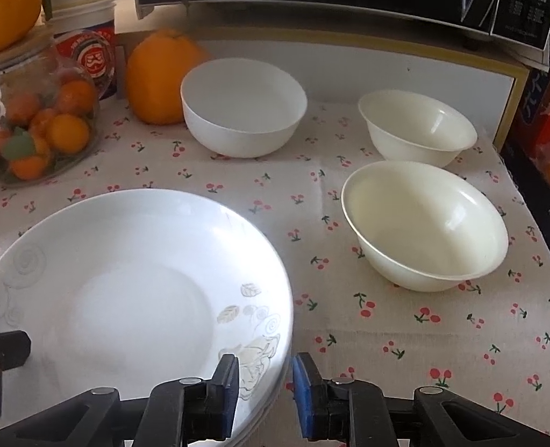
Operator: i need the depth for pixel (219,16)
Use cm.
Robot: roughly 43.5 cm
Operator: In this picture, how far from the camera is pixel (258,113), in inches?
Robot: roughly 14.3 in
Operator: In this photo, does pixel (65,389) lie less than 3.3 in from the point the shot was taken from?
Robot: nope
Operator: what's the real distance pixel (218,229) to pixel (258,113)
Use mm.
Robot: roughly 173 mm
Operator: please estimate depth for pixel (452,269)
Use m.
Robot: roughly 0.267 m
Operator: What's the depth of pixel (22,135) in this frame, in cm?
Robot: roughly 29.6 cm
